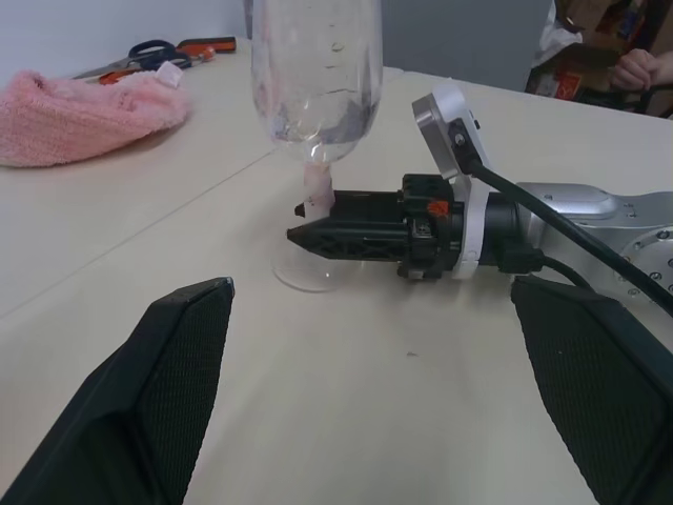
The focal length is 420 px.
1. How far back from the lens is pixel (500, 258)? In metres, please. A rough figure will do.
0.23 metres
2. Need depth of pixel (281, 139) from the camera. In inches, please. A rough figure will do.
8 inches
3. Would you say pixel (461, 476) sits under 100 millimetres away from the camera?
no
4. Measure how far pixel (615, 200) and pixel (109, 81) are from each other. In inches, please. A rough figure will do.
23 inches
